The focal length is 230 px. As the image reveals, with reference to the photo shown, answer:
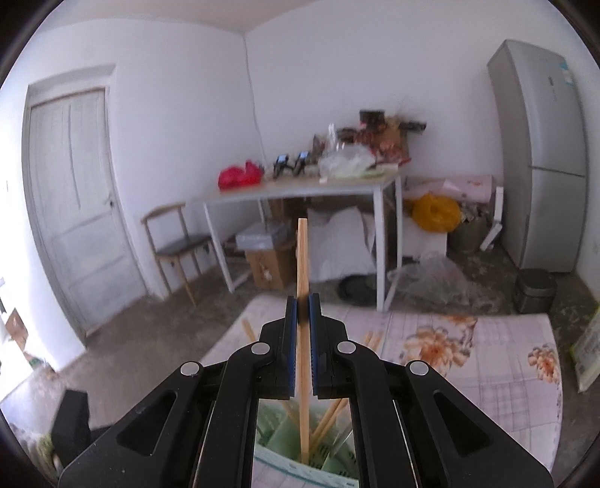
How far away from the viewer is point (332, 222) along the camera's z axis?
1529 millimetres

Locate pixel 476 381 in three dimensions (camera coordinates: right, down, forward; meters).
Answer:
(0.291, 0.231, 0.264)

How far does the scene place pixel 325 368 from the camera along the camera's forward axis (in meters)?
0.07

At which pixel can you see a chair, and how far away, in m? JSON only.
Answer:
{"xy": [176, 244], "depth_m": 1.599}

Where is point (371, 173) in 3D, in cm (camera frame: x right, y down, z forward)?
(26.6, -30.4, 89.8)

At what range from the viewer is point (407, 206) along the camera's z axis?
1.61 metres

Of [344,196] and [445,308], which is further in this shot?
[344,196]

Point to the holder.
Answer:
(298, 469)

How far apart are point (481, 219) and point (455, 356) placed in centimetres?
155.8

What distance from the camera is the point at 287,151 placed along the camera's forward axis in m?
2.35

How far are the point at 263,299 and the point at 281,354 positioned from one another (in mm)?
553

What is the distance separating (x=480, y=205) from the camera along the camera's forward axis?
55.45 inches

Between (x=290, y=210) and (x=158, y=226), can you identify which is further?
(x=290, y=210)

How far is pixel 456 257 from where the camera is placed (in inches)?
59.72

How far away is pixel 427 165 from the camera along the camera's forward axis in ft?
5.61

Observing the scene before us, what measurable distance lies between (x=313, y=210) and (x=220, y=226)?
0.95 metres

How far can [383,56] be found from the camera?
4.780 ft

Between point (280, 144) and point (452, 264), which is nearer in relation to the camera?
point (452, 264)

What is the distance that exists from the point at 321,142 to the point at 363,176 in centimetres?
106.6
